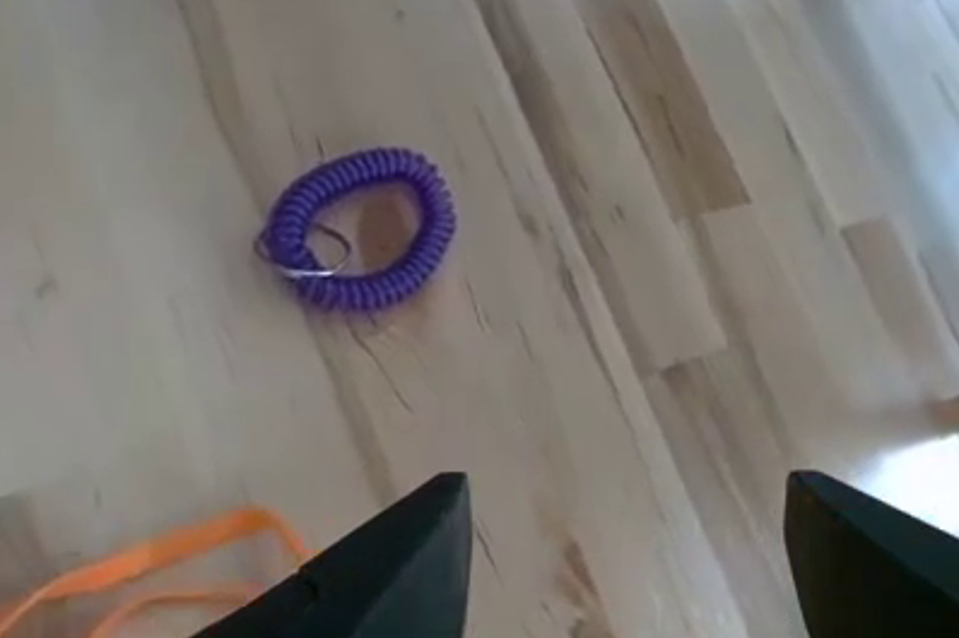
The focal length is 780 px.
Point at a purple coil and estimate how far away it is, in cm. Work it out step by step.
Position in the image: (374, 169)
Opposite edges: (310, 173), (422, 286)
Apparent size = sqrt((422 - 310)^2 + (286 - 173)^2) = 159 px
Physical size: about 4.2 cm
Distance = focal length * physical size / apparent size = 780 * 4.2 / 159 = 20.6 cm
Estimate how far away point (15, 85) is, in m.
0.18
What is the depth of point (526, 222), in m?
0.25
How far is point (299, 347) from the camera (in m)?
0.20
